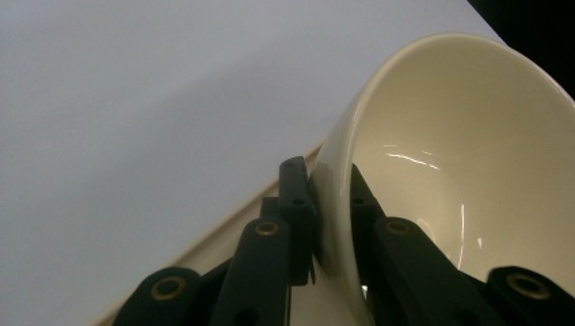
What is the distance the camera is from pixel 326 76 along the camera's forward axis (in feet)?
0.616

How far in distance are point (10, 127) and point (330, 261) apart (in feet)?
0.444

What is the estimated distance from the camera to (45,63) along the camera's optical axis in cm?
13.0

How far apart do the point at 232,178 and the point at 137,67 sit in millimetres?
72

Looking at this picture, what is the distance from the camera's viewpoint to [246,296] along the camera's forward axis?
5.1 centimetres

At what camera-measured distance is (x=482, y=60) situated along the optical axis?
3.76 inches

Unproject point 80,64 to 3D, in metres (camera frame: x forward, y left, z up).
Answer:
(0.135, 0.096, 0.046)

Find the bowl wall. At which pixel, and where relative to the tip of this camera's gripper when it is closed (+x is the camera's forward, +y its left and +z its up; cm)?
(448, 169), offset (2.6, -6.7, 0.5)

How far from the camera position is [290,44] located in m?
0.186

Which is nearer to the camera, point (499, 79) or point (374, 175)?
point (499, 79)

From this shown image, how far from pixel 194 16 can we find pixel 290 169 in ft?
0.399

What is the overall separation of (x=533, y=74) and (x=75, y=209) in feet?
0.565

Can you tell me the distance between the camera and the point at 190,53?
0.158 meters

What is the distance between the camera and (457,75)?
10.1 centimetres

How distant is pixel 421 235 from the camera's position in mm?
65

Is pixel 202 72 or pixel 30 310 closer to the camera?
pixel 30 310

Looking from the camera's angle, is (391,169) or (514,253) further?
(391,169)

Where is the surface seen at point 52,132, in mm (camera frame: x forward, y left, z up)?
(122, 98, 13)
